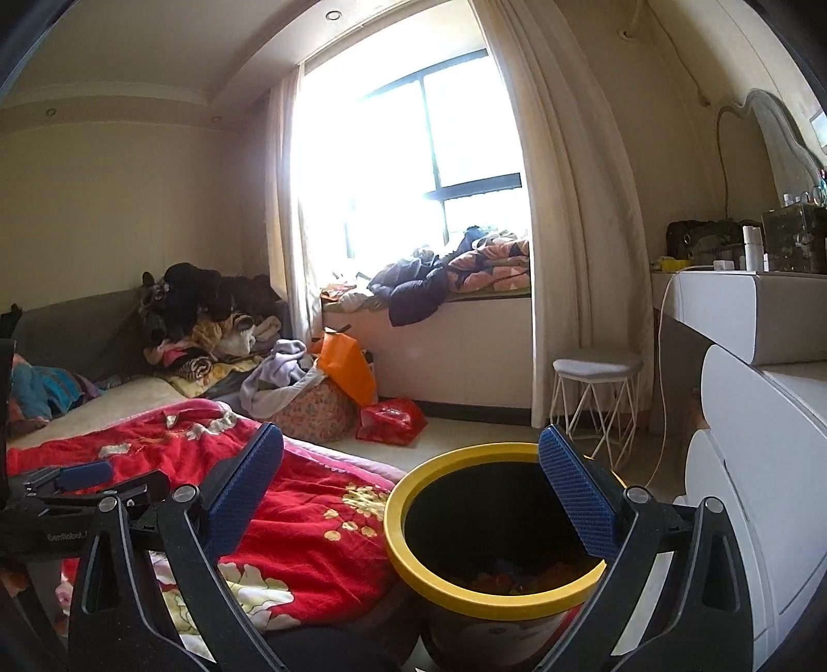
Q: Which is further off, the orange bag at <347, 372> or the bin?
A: orange bag
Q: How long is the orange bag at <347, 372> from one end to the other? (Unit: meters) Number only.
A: 0.41
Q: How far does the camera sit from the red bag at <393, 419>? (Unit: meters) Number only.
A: 1.54
